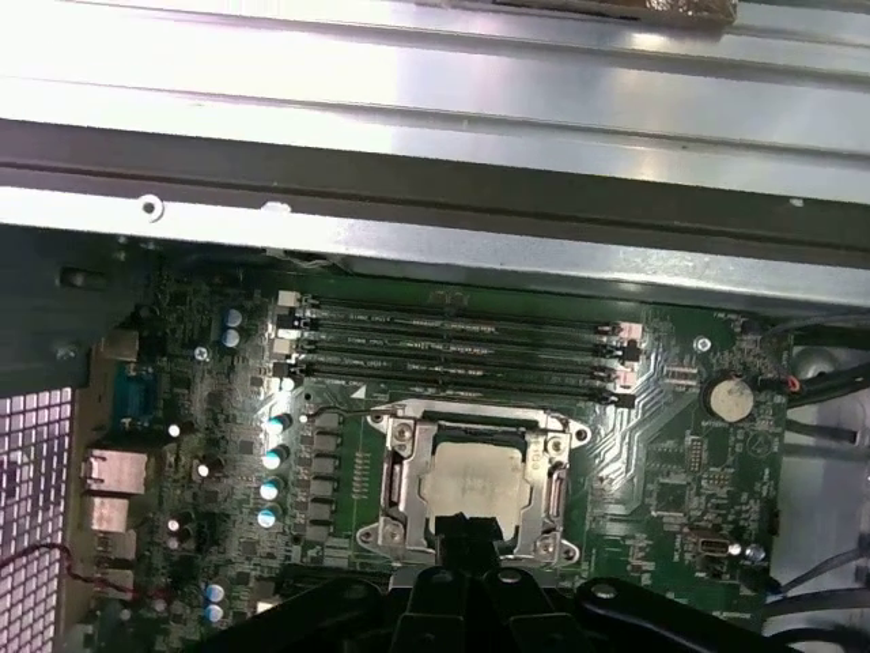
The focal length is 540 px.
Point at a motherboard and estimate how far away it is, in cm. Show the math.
Position in the image: (309, 414)
Edges: (87, 462), (779, 448)
Apparent size = sqrt((779 - 87)**2 + (462 - 448)**2) = 692 px
Real size ~ 30.5 cm
Distance from the camera = focal length * real size / apparent size = 540 * 30.5 / 692 = 23.8 cm
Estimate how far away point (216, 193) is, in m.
0.096
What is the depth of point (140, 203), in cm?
9.6
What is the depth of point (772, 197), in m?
0.098
